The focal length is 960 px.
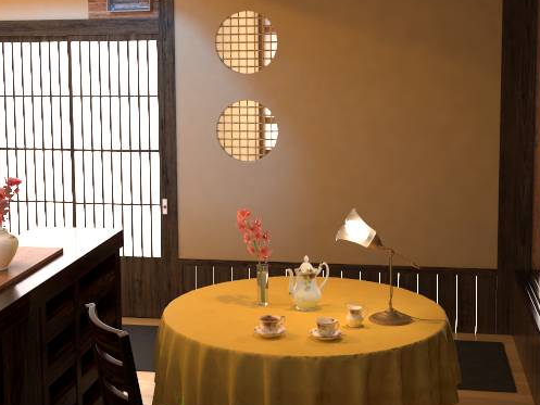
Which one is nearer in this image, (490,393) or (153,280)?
(490,393)

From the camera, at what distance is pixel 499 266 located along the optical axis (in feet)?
21.0

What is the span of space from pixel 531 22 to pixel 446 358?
2.72 m

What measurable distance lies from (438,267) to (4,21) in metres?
3.42

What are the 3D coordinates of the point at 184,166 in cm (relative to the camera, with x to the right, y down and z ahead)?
(-59, -25, 661)

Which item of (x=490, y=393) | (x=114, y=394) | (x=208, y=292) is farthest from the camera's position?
(x=490, y=393)

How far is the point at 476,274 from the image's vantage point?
21.1ft

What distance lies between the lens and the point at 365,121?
6.38 m

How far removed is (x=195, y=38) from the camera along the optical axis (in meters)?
6.44

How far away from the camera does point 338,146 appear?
6430 millimetres

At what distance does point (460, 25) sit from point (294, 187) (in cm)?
151

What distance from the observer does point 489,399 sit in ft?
17.6

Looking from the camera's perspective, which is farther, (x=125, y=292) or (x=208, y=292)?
(x=125, y=292)

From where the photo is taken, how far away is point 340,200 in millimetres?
6491

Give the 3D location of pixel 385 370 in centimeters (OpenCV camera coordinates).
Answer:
(47, 68, 400)

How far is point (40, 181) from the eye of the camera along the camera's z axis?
8824 millimetres

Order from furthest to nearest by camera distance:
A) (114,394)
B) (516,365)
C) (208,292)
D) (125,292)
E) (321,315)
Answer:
(125,292) > (516,365) > (208,292) > (321,315) > (114,394)

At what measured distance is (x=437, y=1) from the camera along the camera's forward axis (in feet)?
20.3

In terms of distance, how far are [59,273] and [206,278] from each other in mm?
2616

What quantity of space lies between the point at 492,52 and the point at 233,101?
5.63 feet

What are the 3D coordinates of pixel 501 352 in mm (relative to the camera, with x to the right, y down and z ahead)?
(1431, 925, 6119)

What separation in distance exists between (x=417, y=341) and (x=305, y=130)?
8.51 ft

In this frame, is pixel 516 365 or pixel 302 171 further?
pixel 302 171
